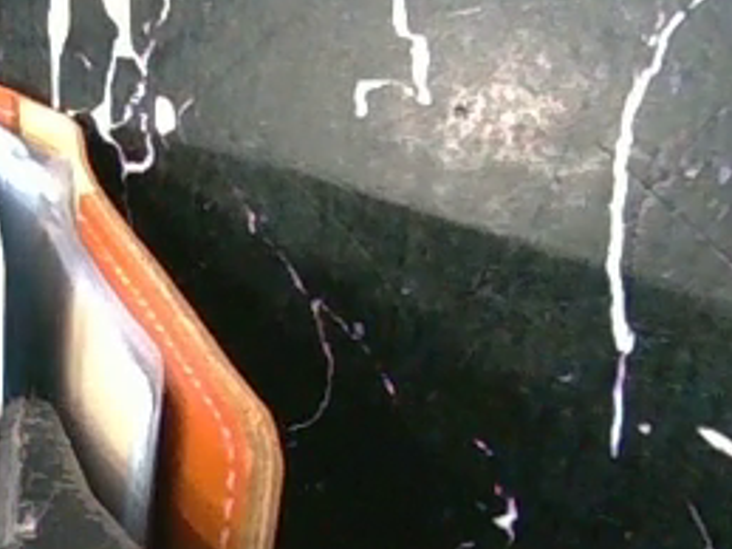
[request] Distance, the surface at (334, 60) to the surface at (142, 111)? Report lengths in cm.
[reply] 3.6 centimetres
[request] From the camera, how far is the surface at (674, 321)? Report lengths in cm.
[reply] 11.7 centimetres
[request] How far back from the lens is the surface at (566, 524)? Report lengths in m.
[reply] 0.128 metres
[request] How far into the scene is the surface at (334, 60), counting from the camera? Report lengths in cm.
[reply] 13.8 centimetres
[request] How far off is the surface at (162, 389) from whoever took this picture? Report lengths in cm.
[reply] 14.5 centimetres
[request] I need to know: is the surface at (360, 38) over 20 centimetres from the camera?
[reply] no
